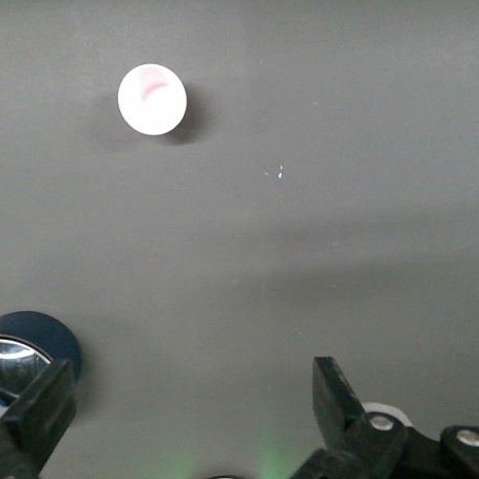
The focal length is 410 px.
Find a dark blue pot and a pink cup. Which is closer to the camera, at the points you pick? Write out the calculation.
Dark blue pot: pixel (52, 331), depth ≈ 58.2 cm
Pink cup: pixel (152, 99), depth ≈ 50.3 cm
Compare the depths: 50.3 < 58.2
Closer to the camera: pink cup
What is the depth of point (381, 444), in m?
0.096
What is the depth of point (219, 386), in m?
0.641
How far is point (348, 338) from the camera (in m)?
0.622
